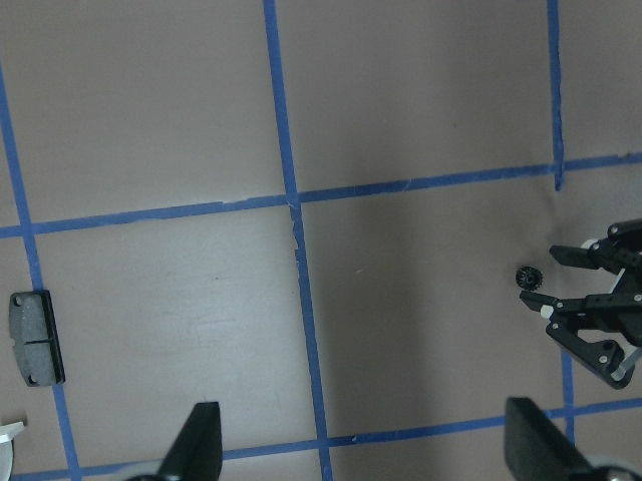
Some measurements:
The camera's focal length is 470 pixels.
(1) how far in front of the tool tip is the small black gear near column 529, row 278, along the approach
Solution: Along the gripper's pointing direction, the small black gear near column 529, row 278 lies ahead of the fingertips by 271 mm.
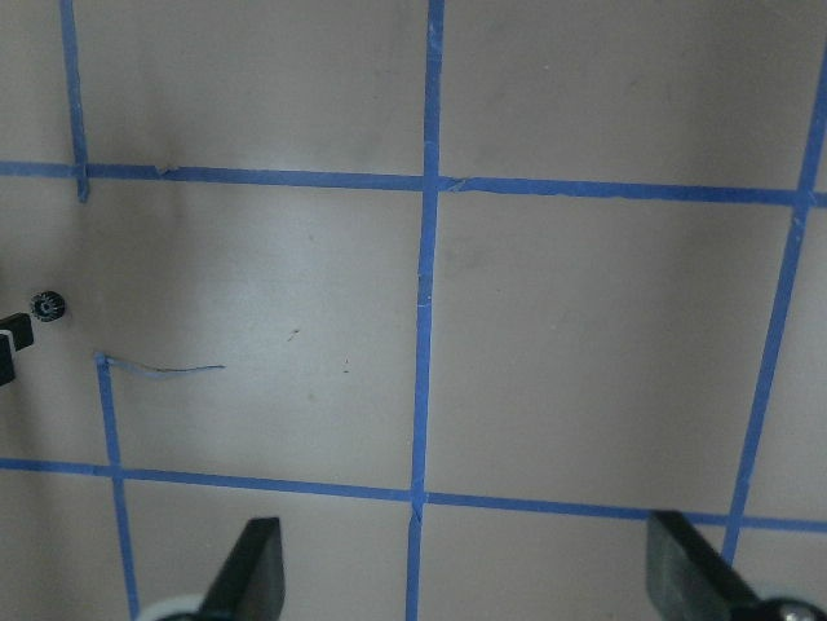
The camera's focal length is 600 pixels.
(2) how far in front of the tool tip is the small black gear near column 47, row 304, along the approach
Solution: Along the gripper's pointing direction, the small black gear near column 47, row 304 lies ahead of the fingertips by 292 mm.
